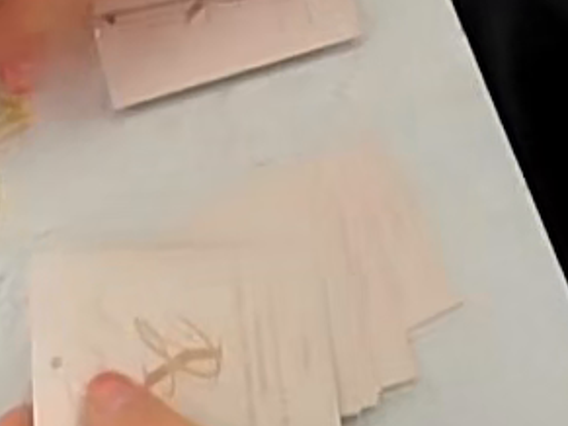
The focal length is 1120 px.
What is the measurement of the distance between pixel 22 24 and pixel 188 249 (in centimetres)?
8.1

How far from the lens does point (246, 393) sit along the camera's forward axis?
304 millimetres

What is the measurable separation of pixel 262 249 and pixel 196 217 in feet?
0.07

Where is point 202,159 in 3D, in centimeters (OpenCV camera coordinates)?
(-2.4, -1.6, 33.4)

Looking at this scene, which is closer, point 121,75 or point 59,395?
point 59,395

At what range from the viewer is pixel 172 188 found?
0.33 metres

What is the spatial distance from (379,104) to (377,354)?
7.4 cm

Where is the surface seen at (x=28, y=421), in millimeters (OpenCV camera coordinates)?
(-64, 52, 290)

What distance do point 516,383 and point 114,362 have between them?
111 mm

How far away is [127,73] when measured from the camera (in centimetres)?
34.1

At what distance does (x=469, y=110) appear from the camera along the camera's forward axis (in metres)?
0.33

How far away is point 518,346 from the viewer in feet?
1.04

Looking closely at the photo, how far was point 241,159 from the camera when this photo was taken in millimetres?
333

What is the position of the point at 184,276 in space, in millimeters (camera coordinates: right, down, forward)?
(-27, 17, 313)

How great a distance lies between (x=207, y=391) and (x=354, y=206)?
68 millimetres

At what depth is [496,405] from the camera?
1.031ft

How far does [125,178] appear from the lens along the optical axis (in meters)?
0.33

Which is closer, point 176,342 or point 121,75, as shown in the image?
point 176,342

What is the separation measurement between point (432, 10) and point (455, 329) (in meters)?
0.10

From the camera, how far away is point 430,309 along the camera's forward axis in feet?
1.05
